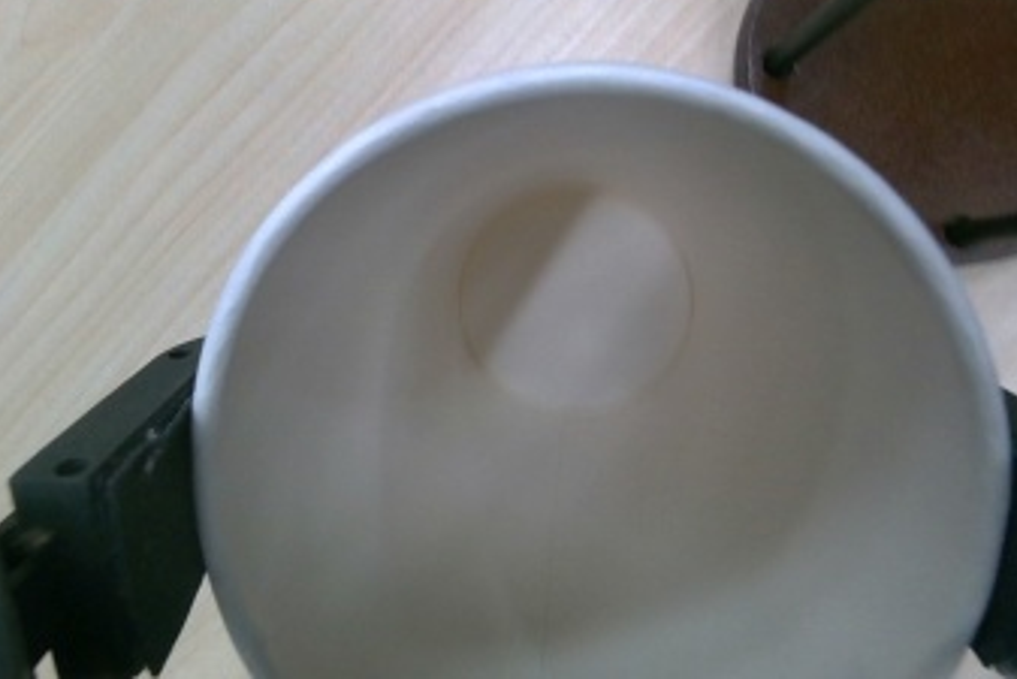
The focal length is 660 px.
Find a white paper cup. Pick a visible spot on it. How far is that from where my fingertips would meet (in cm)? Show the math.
Where the fingertips would meet: pixel (530, 360), depth: about 11.4 cm
White paper cup: pixel (523, 375), depth: about 15.1 cm
Forward = object depth - fingertip depth = 15.1 - 11.4 = 3.7 cm
Right of the fingertips: about 0.2 cm
Down from the fingertips: about 0.6 cm
Total distance = sqrt(forward^2 + right^2 + down^2) = sqrt(3.7^2 + 0.2^2 + 0.6^2) = 3.8 cm
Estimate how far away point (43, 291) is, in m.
0.19
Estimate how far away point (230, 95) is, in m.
0.19
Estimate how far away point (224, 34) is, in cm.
19.1
